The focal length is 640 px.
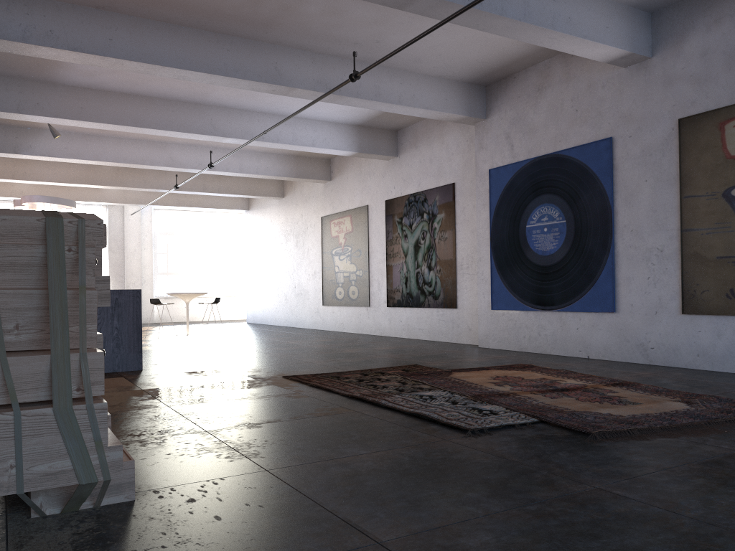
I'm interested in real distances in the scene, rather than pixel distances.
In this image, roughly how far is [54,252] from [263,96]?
311 inches

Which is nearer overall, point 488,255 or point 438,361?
point 438,361

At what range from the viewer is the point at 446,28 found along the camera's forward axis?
7.47 m

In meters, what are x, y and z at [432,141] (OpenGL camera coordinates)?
(0.67, 2.61, -11.22)

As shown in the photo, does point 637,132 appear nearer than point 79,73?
Yes

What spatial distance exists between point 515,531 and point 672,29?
256 inches

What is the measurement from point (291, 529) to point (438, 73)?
7.82 m

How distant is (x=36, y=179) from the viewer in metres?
14.1

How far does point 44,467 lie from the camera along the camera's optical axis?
2.35 m

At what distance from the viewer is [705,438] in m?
3.66

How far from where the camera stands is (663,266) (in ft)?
23.2

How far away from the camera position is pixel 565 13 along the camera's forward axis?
21.2ft

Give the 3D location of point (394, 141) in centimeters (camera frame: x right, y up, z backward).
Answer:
(-1, 283, -1216)

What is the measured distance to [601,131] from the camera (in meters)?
7.78

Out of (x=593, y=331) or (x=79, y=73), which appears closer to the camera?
(x=593, y=331)

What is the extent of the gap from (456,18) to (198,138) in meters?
5.89

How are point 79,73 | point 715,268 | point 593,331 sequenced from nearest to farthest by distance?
point 715,268 < point 593,331 < point 79,73

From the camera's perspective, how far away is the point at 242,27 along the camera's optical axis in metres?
7.36

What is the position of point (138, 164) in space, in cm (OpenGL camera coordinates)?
(-504, 245, -1249)

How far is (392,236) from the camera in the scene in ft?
40.6

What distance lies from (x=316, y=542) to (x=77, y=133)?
11869mm

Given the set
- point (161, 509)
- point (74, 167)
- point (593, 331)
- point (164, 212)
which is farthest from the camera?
point (164, 212)

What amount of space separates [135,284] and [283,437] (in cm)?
1811
